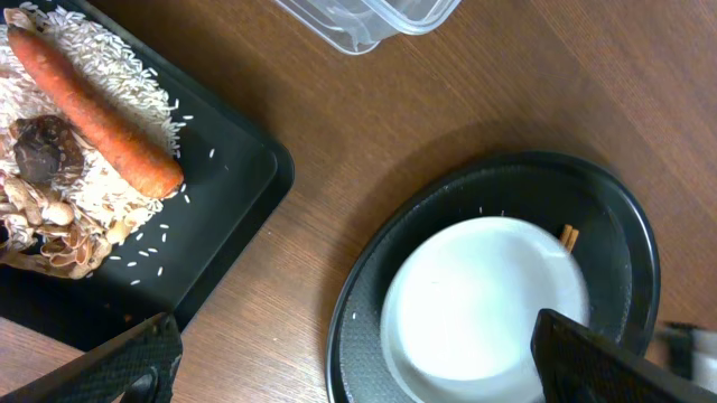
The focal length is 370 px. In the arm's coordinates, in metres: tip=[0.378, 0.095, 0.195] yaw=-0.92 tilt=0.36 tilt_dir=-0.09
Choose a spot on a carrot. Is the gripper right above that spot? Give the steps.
Carrot: at (148, 168)
Going straight down, the gripper lands at: (294, 196)
Offset right in the picture ≈ -0.093 m
Offset up in the picture ≈ 0.028 m
Picture right, in the arm's axes = (cos(yaw), sin(yaw)) = (cos(-0.92), sin(-0.92)) = (0.606, -0.796)
Picture up, in the arm's axes = (-sin(yaw), cos(yaw)) = (0.796, 0.606)
Move = offset right · picture right + offset up · picture up = -0.093 · (0.606, -0.796) + 0.028 · (0.796, 0.606) = (-0.034, 0.091) m
Target = tip + move = (0.378, 0.095) + (-0.034, 0.091) = (0.344, 0.186) m
Length of the move = √((-0.034)² + 0.091²) = 0.097 m
Lined up (within 0.02 m)? 0.097 ≥ 0.02, so no
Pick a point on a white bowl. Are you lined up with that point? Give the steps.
White bowl: at (494, 270)
Going straight down, the gripper lands at: (294, 196)
Offset right in the picture ≈ 0.187 m
Offset up in the picture ≈ -0.078 m
Picture right, in the arm's axes = (cos(yaw), sin(yaw)) = (cos(-0.92), sin(-0.92)) = (0.606, -0.796)
Picture up, in the arm's axes = (-sin(yaw), cos(yaw)) = (0.796, 0.606)
Move = offset right · picture right + offset up · picture up = 0.187 · (0.606, -0.796) + (-0.078) · (0.796, 0.606) = (0.051, -0.196) m
Target = tip + move = (0.378, 0.095) + (0.051, -0.196) = (0.429, -0.101) m
Length of the move = √(0.051² + (-0.196)²) = 0.203 m
Lined up (within 0.02 m)? 0.203 ≥ 0.02, so no
